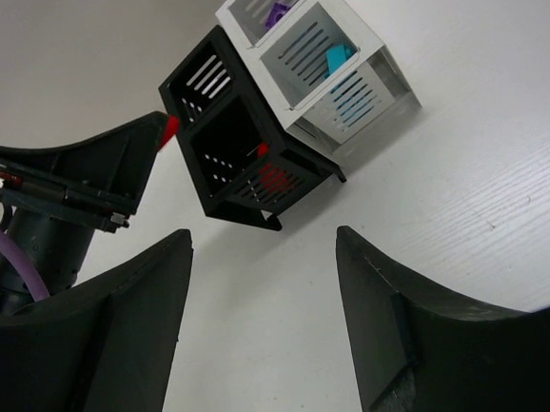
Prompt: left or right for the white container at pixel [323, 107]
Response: Right

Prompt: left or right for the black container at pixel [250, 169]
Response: Left

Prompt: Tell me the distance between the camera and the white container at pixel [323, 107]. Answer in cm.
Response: 33.6 cm

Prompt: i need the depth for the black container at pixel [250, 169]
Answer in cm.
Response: 34.0 cm

